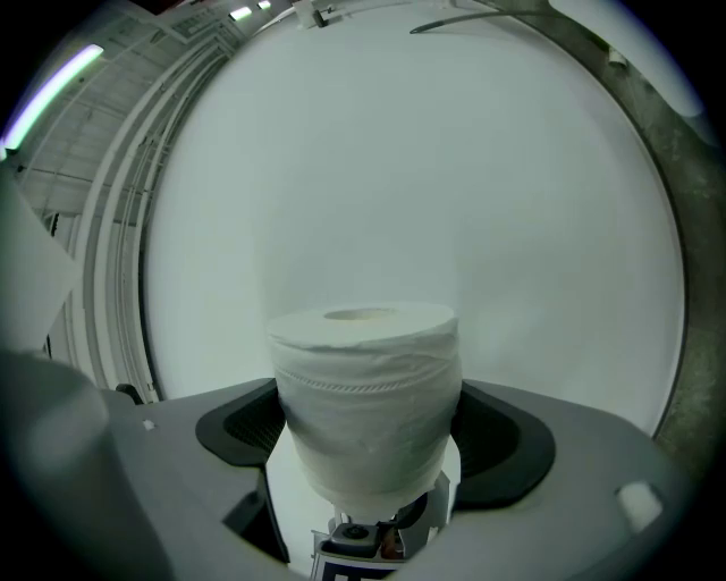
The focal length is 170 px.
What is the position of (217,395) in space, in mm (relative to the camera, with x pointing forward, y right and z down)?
(59, -70, 50)

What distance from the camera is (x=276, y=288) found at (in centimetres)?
19.6

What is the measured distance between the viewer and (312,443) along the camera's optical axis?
2.83 inches

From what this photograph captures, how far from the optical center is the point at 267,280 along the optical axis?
197 millimetres

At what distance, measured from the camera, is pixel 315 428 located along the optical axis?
0.227 ft

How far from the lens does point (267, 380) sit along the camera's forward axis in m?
0.09

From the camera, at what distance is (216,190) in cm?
19.8

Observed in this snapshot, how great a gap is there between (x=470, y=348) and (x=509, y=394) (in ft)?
0.42

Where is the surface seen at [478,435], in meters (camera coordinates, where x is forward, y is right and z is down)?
(0.060, 0.056, 0.071)

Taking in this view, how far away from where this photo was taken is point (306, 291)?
0.632ft

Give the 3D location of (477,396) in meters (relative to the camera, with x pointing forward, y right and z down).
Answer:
(0.067, 0.055, 0.051)

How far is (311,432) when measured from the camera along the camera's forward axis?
0.232 feet

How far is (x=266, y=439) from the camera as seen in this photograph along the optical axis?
0.07 meters
